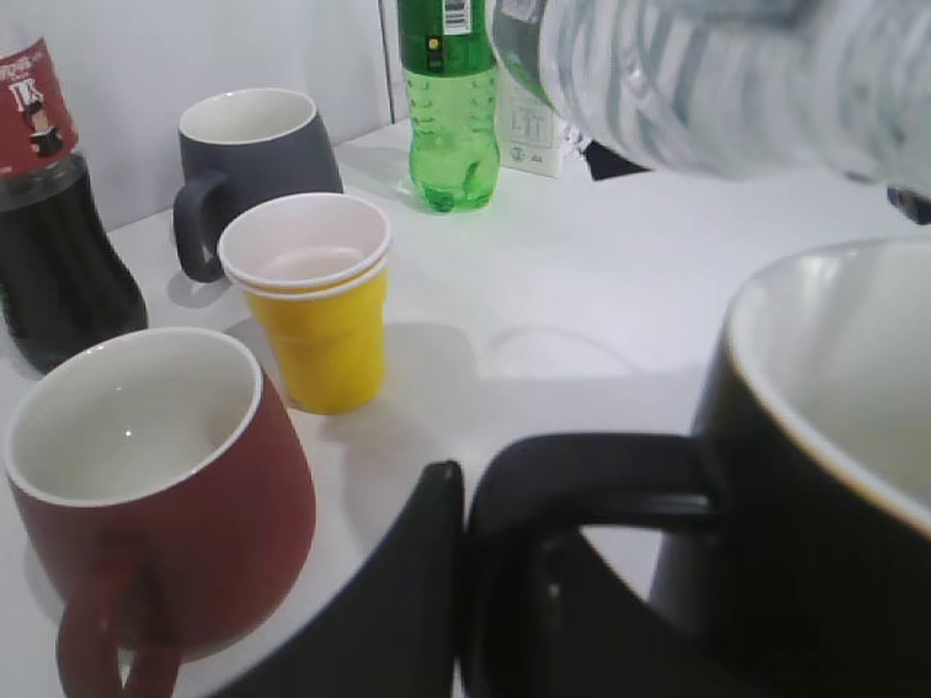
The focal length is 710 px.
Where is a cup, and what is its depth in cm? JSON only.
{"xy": [179, 516], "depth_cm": 20.5}
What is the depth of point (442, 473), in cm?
11.2
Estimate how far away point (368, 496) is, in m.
0.294
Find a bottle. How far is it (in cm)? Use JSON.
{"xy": [447, 57], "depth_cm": 42.8}
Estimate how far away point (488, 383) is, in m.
0.348
